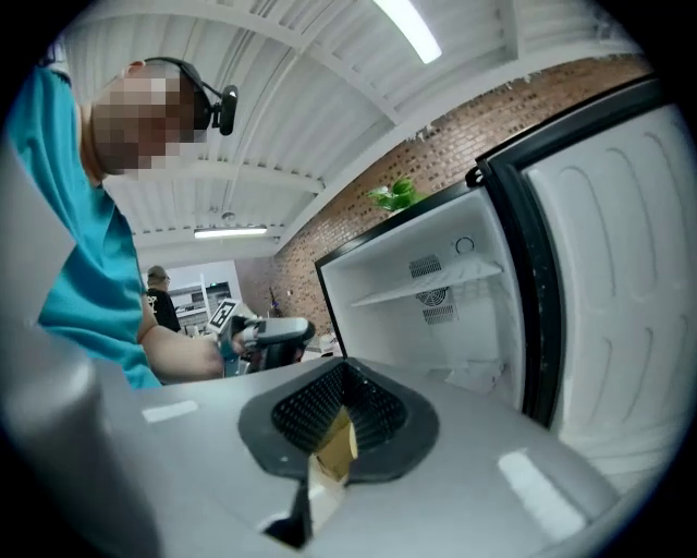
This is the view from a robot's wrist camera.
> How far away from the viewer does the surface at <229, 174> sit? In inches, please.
67.4 inches.
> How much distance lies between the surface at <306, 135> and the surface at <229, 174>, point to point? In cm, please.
118.5 centimetres.
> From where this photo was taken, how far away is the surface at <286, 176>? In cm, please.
236.8 centimetres.
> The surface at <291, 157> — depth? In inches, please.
83.2 inches.
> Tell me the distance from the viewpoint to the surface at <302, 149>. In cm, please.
205.0 centimetres.
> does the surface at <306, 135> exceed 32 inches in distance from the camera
Yep.
